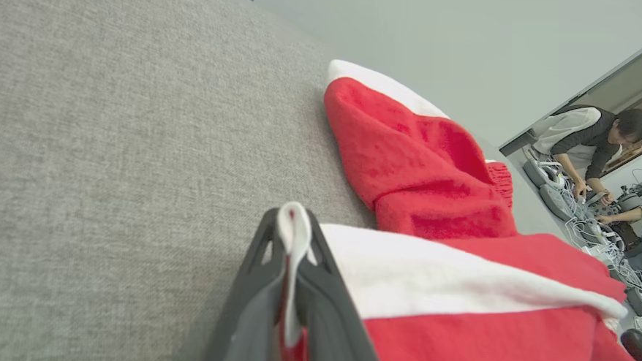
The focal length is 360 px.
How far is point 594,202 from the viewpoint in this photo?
2785 mm

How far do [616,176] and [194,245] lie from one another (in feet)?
12.51

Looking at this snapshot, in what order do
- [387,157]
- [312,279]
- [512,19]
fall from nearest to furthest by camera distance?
[312,279]
[387,157]
[512,19]

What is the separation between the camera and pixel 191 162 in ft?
0.43

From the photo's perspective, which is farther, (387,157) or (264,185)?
(387,157)

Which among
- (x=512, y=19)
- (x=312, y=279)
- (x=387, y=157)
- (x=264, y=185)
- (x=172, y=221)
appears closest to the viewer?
(x=312, y=279)

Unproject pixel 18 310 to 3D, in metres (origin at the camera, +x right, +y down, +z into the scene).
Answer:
(-0.070, 0.030, 0.073)

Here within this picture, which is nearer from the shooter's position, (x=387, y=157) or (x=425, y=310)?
(x=425, y=310)

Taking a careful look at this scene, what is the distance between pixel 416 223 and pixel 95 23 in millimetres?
167

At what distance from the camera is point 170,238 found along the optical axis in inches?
4.28

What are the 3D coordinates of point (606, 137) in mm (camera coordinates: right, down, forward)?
(1914, -290, 2600)

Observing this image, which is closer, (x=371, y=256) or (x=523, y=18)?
(x=371, y=256)

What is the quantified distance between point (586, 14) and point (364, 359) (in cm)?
102.9

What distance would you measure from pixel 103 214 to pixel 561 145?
307.8cm

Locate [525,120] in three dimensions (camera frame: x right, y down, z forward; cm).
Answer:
(58.4, -17.0, 110.4)

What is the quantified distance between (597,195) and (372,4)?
9.546 feet

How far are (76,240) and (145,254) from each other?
1.9 cm

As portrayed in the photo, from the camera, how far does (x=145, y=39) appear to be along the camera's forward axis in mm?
158

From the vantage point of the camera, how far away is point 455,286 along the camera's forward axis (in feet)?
0.42

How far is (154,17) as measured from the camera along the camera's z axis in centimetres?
17.5

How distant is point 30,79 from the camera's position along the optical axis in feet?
0.35

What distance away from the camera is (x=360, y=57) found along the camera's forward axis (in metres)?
0.74

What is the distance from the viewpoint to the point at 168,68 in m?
0.16
